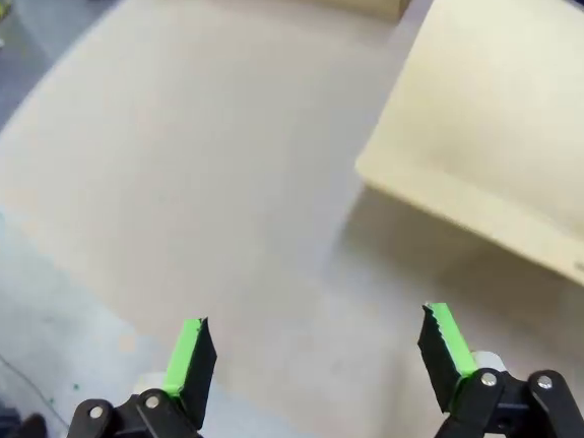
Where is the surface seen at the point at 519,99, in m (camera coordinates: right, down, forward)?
(0.107, -0.057, 0.145)

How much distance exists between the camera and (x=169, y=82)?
0.274 metres

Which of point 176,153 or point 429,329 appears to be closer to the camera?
point 429,329

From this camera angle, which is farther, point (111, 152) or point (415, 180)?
point (111, 152)

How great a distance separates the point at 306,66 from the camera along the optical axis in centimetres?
26.6

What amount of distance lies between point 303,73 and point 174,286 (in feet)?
0.580

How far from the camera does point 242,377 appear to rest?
18.9cm

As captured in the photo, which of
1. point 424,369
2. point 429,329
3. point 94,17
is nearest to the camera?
point 429,329

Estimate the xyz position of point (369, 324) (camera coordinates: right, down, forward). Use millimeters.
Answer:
(42, 58, 194)

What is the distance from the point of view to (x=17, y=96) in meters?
1.437

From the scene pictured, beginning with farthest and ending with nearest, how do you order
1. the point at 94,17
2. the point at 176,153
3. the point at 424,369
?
the point at 94,17, the point at 176,153, the point at 424,369

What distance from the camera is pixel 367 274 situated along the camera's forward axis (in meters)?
0.204

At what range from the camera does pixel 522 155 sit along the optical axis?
0.447 feet

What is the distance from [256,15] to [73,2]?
231.2cm

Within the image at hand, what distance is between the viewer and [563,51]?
153 millimetres

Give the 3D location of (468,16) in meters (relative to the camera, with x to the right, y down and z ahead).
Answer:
(0.098, -0.114, 0.168)

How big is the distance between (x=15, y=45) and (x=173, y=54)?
2.332 metres

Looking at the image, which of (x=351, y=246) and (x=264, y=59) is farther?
(x=264, y=59)

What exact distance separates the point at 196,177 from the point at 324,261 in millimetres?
100

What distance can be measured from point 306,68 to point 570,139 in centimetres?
19.3

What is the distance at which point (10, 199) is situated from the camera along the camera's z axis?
0.250m

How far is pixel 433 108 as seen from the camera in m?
0.153

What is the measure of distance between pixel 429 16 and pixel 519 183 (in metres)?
0.105
